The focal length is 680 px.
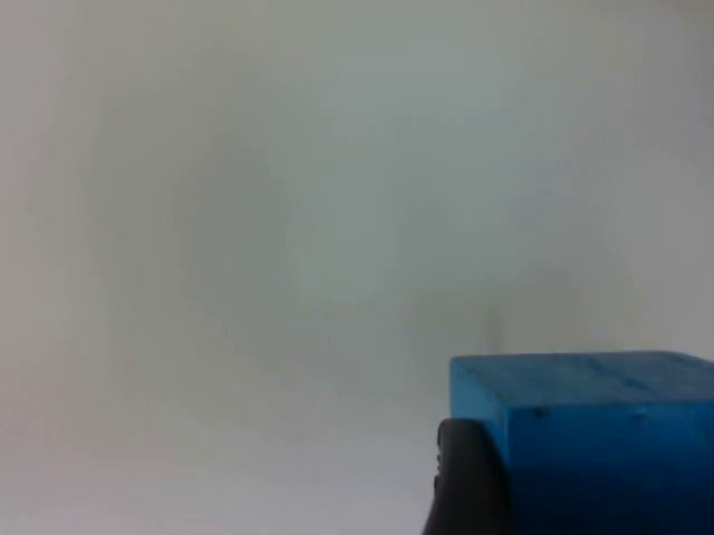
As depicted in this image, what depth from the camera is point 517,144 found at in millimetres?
221

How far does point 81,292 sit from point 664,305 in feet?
0.600

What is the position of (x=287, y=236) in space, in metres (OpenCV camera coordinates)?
(-0.024, -0.014, 0.217)

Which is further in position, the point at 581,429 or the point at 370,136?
the point at 370,136

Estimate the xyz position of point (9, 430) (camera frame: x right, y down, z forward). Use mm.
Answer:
(-107, 46, 210)

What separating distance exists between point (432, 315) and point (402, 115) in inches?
2.56

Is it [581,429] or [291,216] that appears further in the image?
[291,216]

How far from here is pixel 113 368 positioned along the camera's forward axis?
212 mm

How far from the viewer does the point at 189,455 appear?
211 mm

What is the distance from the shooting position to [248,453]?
0.695ft

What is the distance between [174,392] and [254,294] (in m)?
0.039

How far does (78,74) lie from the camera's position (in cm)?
21.7

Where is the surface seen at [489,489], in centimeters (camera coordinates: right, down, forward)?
(1.7, 2.7, 9.0)

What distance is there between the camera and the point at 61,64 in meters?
0.216

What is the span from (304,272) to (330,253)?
0.41 inches

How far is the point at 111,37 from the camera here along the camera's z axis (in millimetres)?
217

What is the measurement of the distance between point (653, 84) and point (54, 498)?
0.748 ft

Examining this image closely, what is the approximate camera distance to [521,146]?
0.221 metres

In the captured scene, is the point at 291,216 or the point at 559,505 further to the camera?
the point at 291,216

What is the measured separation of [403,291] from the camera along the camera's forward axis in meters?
0.217

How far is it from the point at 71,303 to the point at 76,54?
0.078 m
